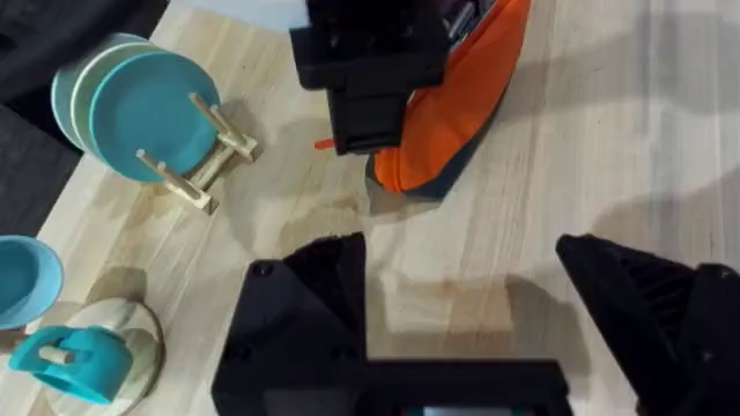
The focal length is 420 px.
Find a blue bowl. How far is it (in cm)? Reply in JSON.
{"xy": [17, 283], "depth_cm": 27.6}
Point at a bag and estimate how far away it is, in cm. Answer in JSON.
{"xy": [463, 105], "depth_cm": 32.8}
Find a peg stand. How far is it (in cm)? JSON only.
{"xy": [56, 354], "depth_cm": 25.8}
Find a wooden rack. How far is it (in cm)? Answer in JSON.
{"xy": [206, 177], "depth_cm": 40.4}
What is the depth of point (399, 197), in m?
0.377
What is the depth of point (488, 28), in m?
0.312
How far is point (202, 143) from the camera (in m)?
0.407
